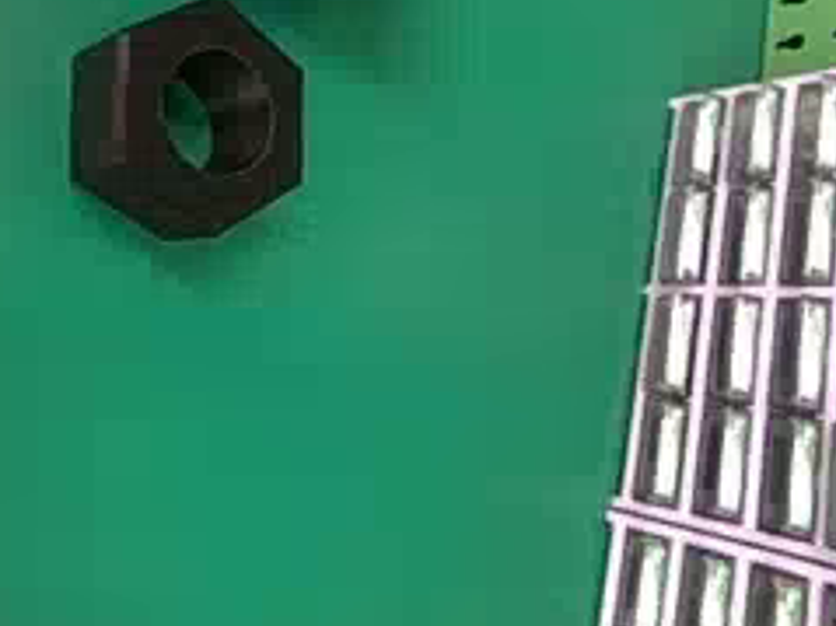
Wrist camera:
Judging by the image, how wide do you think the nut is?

Best guess: 90mm.

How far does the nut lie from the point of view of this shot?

Close to 293mm.

